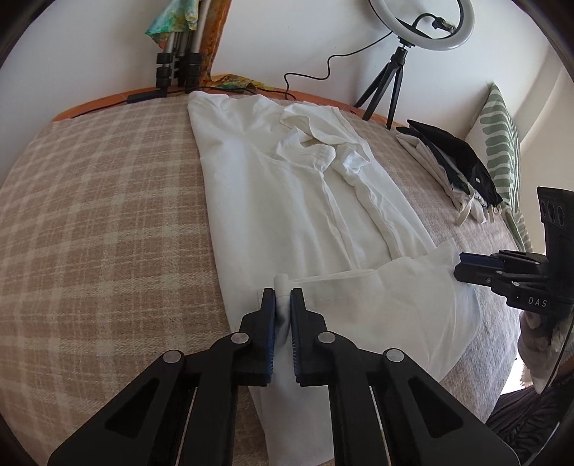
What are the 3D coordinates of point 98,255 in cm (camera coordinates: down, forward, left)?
(1.3, 11.6, 13.2)

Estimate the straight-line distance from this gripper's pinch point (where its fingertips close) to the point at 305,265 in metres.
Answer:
0.026

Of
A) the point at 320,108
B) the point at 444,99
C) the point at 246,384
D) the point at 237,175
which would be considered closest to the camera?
the point at 246,384

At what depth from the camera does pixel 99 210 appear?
0.134 meters

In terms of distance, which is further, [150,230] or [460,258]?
[460,258]

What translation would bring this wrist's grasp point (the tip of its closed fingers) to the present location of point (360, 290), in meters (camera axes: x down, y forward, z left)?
(0.001, 0.009, -0.052)

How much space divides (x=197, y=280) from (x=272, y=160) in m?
0.125

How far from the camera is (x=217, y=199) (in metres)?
0.157

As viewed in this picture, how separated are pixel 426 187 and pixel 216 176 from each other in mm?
323

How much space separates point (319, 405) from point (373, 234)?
0.147m

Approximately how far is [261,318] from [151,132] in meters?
0.241

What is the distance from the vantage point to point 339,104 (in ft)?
1.409

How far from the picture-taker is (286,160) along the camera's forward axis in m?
0.197

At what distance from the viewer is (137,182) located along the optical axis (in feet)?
0.522

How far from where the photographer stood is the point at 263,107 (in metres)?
0.243

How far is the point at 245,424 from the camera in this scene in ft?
0.289

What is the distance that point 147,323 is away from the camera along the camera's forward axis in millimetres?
106

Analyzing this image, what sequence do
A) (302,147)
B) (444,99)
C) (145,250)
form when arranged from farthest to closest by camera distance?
(444,99) > (302,147) > (145,250)

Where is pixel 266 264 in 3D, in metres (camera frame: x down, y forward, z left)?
(0.018, 0.141, 0.011)

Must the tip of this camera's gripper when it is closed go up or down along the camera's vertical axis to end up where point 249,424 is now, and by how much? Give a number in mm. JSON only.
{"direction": "down", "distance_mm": 70}

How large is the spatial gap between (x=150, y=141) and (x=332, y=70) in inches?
15.88

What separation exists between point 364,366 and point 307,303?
68mm

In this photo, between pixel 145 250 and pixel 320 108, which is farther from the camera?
pixel 320 108

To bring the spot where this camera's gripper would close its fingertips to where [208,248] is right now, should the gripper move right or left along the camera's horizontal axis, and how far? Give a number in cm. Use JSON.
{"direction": "left", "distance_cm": 5.1}

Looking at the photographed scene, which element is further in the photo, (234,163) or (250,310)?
(234,163)

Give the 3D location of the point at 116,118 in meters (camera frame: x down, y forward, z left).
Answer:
(-0.167, 0.208, 0.233)

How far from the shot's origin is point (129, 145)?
0.600ft
